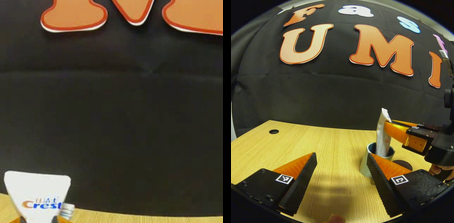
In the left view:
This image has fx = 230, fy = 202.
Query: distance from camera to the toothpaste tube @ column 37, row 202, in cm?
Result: 13.9
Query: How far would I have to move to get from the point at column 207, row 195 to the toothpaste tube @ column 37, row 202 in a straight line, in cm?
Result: 35.3
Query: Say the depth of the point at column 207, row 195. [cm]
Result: 37.5
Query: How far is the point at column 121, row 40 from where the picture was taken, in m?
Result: 0.353
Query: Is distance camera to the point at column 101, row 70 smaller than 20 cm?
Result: no
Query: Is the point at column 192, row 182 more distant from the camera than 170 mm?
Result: yes
